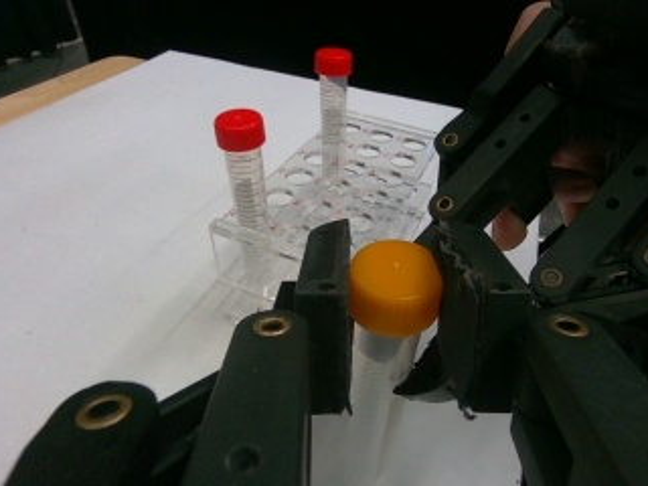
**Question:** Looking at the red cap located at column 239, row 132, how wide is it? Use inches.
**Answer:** The estimated width of the red cap located at column 239, row 132 is 0.8 inches.

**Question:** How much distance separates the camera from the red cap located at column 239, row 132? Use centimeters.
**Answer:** In this image, the depth of the red cap located at column 239, row 132 is roughly 18.2 centimeters.

